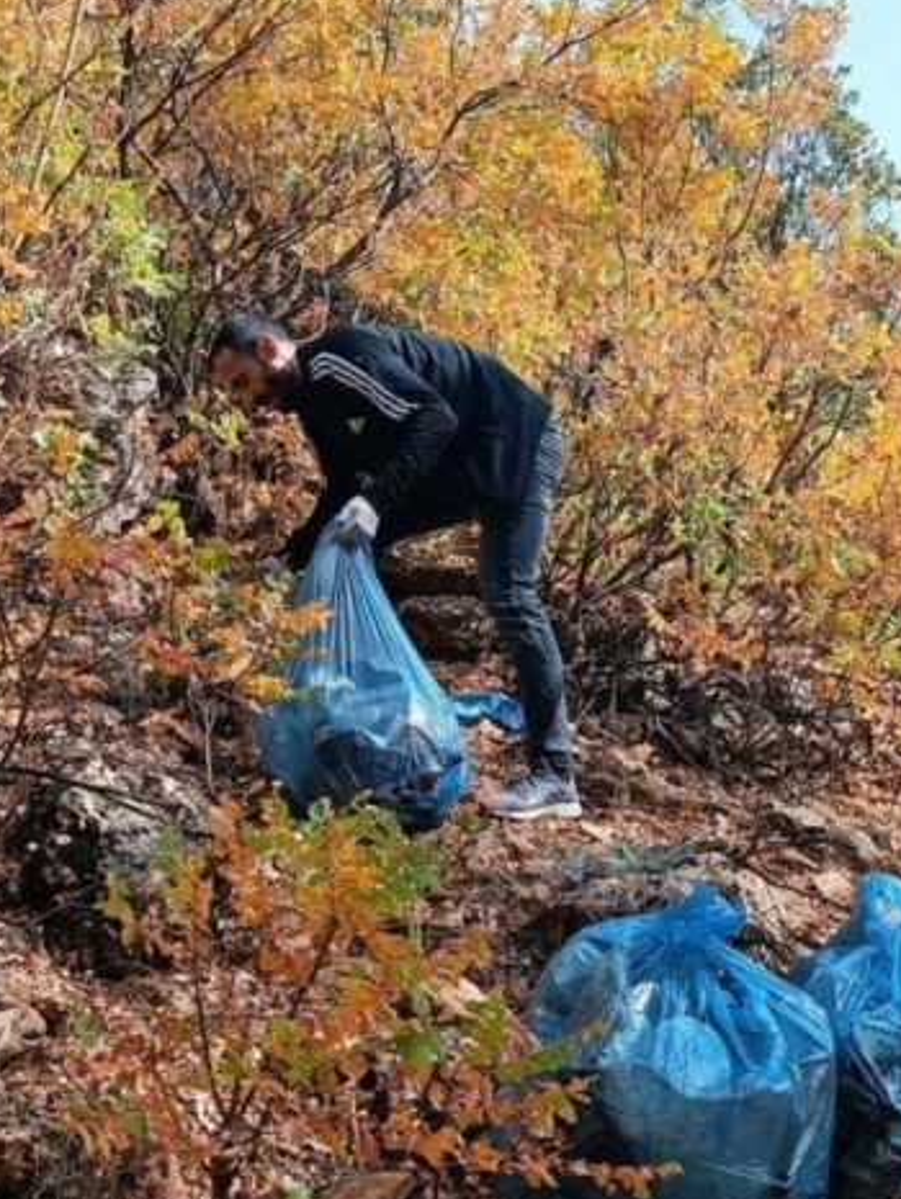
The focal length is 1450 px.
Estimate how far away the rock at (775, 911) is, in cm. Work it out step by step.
Opposite edges: (729, 882), (821, 924)
Physical size ≈ 22.4 cm
Size in pixels = √((821 - 729)² + (924 - 882)²) = 101 px
Depth = focal length · physical size / size in pixels = 1450 · 22.4 / 101 = 321.6 cm
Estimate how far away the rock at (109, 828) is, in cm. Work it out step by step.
Opposite edges: (16, 828), (198, 828)
Physical size ≈ 34.6 cm
Size in pixels = 198 - 16 = 182 px
Depth = focal length · physical size / size in pixels = 1450 · 34.6 / 182 = 275.7 cm
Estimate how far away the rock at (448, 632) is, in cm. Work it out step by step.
Opposite edges: (404, 627), (495, 627)
Physical size ≈ 32.7 cm
Size in pixels = 495 - 404 = 91 px
Depth = focal length · physical size / size in pixels = 1450 · 32.7 / 91 = 521.0 cm
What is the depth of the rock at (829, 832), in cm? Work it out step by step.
Opposite edges: (763, 808), (881, 860)
Physical size ≈ 35.8 cm
Size in pixels = √((881 - 763)² + (860 - 808)²) = 129 px
Depth = focal length · physical size / size in pixels = 1450 · 35.8 / 129 = 402.4 cm
